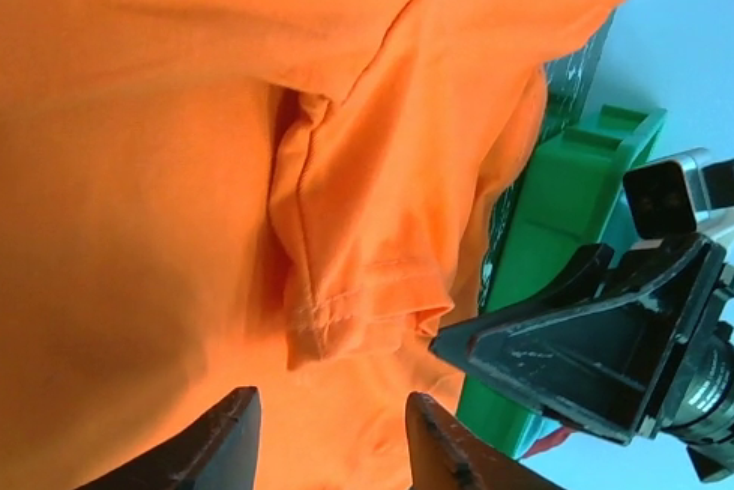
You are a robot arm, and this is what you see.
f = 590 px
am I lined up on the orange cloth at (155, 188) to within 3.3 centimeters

no

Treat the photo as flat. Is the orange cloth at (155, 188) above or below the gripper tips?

above

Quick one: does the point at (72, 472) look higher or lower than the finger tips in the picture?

lower

